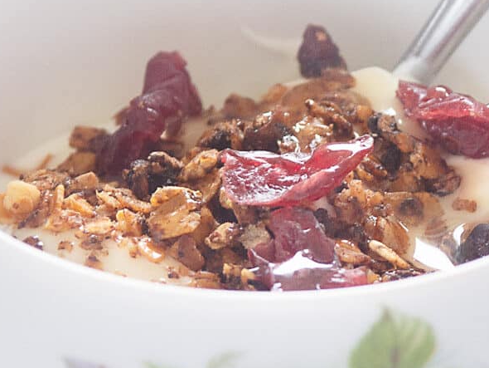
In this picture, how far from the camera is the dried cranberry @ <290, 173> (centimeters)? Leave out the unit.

28.7

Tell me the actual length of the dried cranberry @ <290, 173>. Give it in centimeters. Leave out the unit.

1.9

